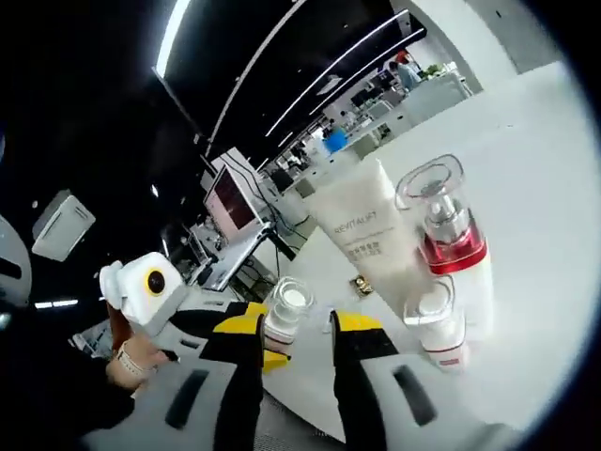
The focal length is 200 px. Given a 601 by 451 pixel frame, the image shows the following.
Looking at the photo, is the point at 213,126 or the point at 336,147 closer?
the point at 336,147

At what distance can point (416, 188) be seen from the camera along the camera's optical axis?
0.272 feet

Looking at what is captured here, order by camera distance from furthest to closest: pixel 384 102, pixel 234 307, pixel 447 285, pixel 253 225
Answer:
pixel 384 102
pixel 253 225
pixel 234 307
pixel 447 285

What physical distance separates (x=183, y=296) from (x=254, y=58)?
3.25 meters

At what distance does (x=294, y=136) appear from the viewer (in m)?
5.34

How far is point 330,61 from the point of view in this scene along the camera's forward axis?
316.0 centimetres

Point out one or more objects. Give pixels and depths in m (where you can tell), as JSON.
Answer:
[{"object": "white tube", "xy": [362, 230], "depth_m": 0.110}, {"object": "small white bottle", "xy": [438, 327], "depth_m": 0.068}, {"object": "table", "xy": [535, 178]}]

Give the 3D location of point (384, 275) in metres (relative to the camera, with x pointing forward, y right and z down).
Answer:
(0.117, 0.056, 0.033)

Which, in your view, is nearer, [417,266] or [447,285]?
[447,285]

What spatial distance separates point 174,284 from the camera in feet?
0.57

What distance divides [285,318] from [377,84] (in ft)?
17.13

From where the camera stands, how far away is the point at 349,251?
0.404 feet

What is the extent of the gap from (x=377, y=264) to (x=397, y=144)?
2.940 feet

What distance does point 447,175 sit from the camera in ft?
0.22

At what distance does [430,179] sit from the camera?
7.8 cm

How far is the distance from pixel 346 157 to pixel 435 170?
8.735ft

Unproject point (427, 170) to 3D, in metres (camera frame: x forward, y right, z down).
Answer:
(0.083, 0.066, -0.028)

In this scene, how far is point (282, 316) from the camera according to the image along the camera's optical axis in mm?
128
